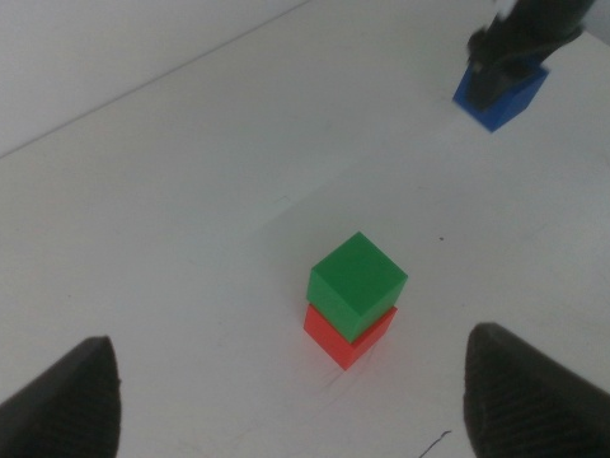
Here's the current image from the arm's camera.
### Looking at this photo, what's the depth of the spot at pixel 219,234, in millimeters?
~556 mm

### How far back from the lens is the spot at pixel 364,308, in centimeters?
~39.6 cm

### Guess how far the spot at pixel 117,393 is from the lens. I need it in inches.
~4.6 in

